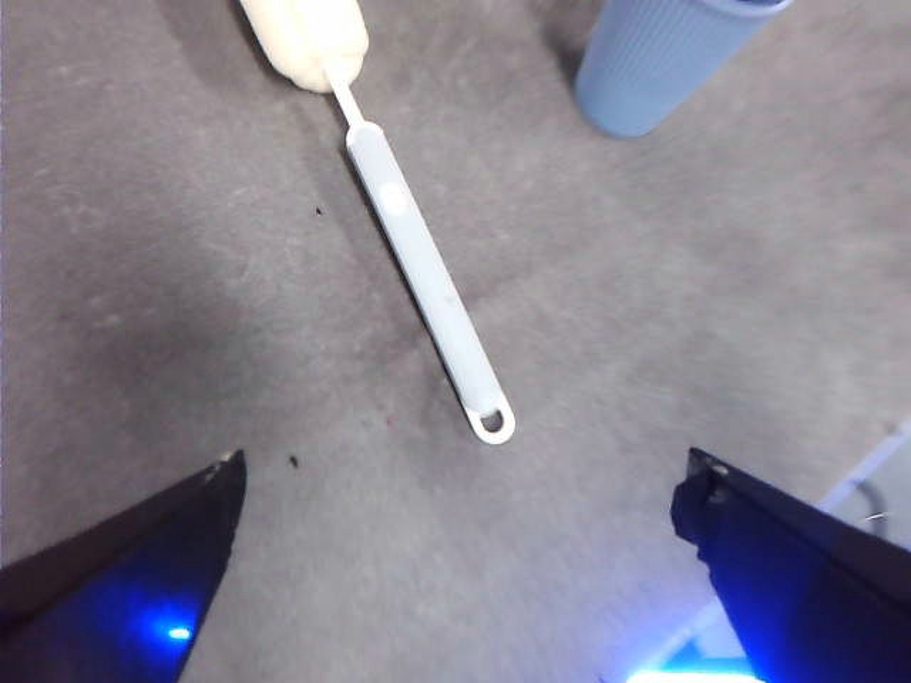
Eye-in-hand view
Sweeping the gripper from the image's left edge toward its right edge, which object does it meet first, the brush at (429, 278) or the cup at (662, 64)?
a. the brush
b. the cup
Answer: a
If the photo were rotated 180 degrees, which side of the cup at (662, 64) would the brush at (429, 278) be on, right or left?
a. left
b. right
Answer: b
